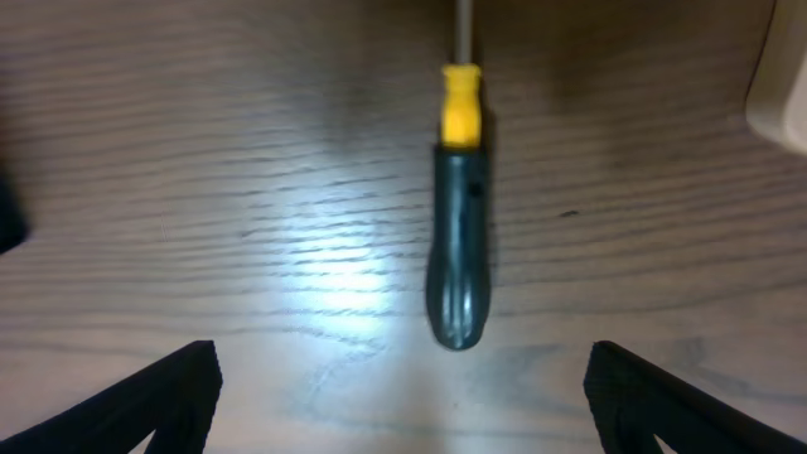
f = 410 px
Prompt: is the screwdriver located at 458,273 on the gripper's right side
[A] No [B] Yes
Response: B

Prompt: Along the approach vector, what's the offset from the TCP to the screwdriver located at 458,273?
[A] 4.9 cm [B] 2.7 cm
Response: A

